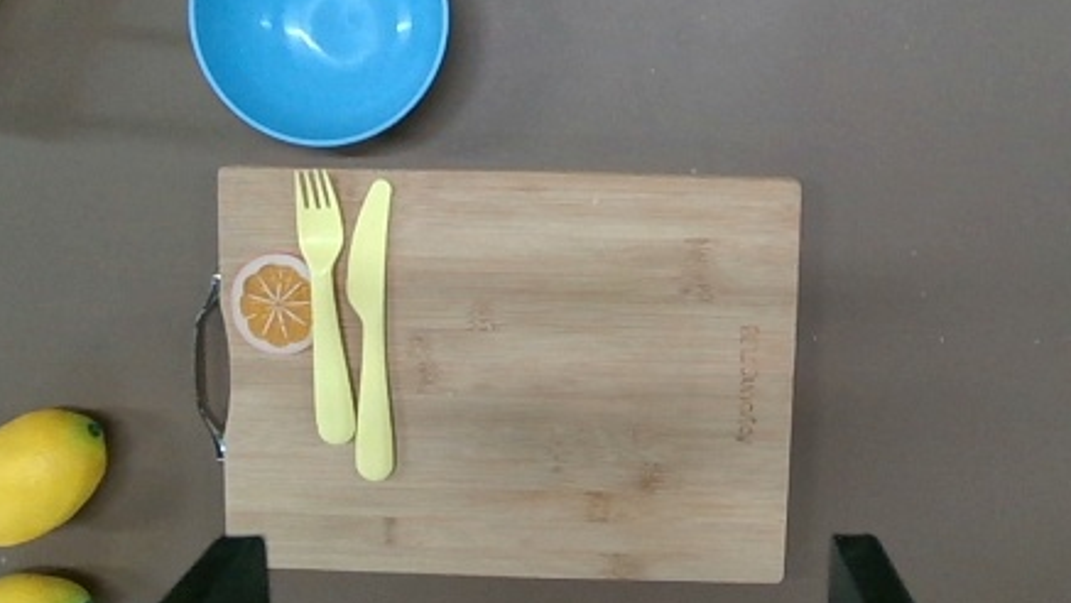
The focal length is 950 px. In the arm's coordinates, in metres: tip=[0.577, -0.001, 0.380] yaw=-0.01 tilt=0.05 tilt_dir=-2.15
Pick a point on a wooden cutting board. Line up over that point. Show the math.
Wooden cutting board: pixel (589, 327)
Where the gripper would land: (611, 220)
Gap right in the image ≈ -0.013 m
Gap up in the image ≈ -0.062 m
Image right, in the arm's axes = (cos(yaw), sin(yaw)) = (cos(-0.01), sin(-0.01)) = (1.000, -0.010)
Image up, in the arm's axes = (-sin(yaw), cos(yaw)) = (0.010, 1.000)
Move = gap right × image right + gap up × image up = -0.013 × (1.000, -0.010) + (-0.062) × (0.010, 1.000) = (-0.014, -0.062) m
Target = tip + move = (0.577, -0.001) + (-0.014, -0.062) = (0.563, -0.063) m
Length of the move = √((-0.014)² + (-0.062)²) = 0.064 m
Lined up to begin with (within 0.02 m)? 0.064 ≥ 0.02, so no
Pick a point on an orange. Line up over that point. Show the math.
Orange: pixel (273, 319)
Where the gripper would land: (611, 220)
Gap right in the image ≈ -0.194 m
Gap up in the image ≈ -0.055 m
Image right, in the arm's axes = (cos(yaw), sin(yaw)) = (cos(-0.01), sin(-0.01)) = (1.000, -0.010)
Image up, in the arm's axes = (-sin(yaw), cos(yaw)) = (0.010, 1.000)
Move = gap right × image right + gap up × image up = -0.194 × (1.000, -0.010) + (-0.055) × (0.010, 1.000) = (-0.195, -0.053) m
Target = tip + move = (0.577, -0.001) + (-0.195, -0.053) = (0.382, -0.054) m
Length of the move = √((-0.195)² + (-0.053)²) = 0.202 m
Lined up to begin with (within 0.02 m)? 0.202 ≥ 0.02, so no
